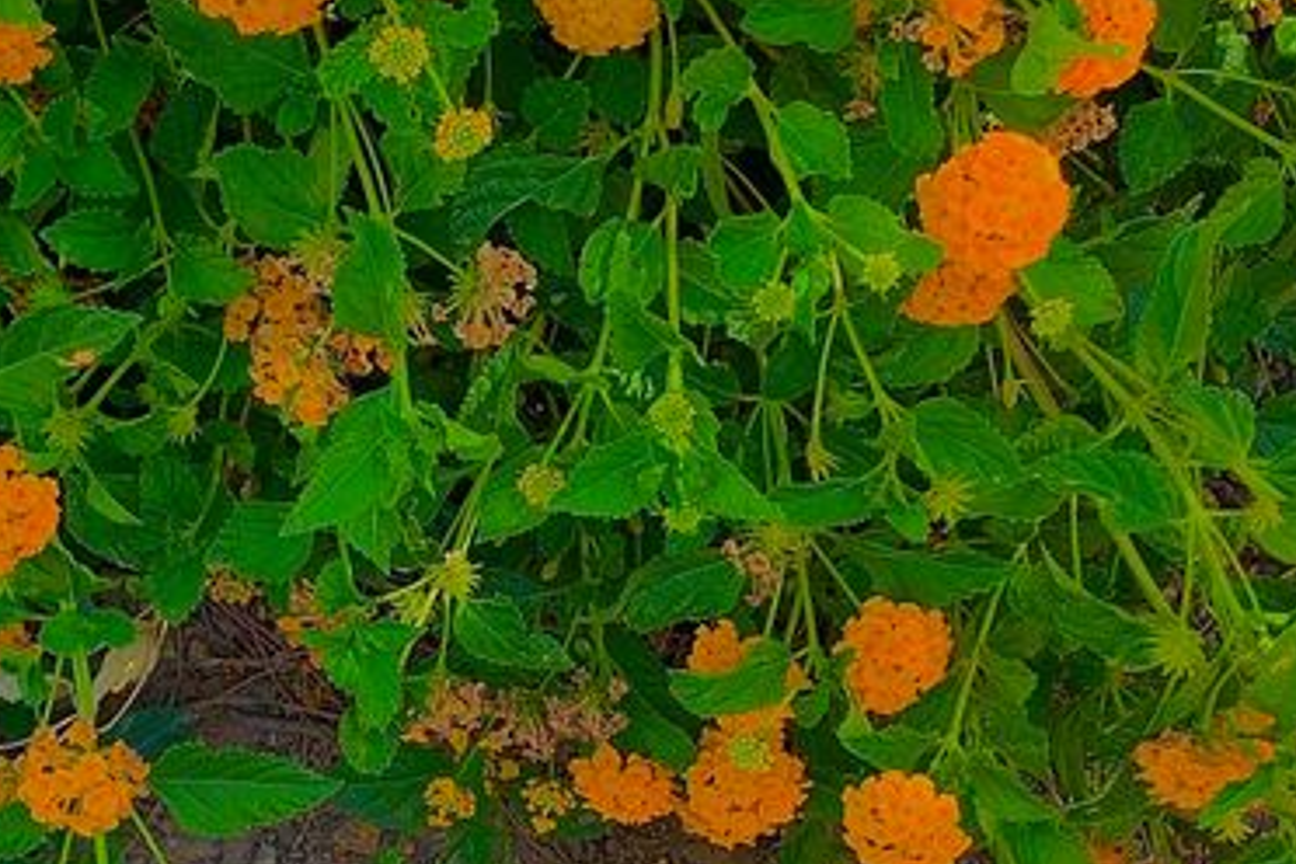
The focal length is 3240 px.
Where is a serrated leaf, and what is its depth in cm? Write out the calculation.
Position in the image: (235, 789)
Endpoints: (151, 785), (332, 792)
Size in pixels = sqrt((332 - 151)^2 + (792 - 785)^2) = 181 px
Actual size ≈ 5.7 cm
Distance = focal length * actual size / size in pixels = 3240 * 5.7 / 181 = 102.0 cm
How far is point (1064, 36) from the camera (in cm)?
90.7
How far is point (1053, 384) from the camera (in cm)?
105.8
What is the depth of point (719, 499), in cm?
94.5
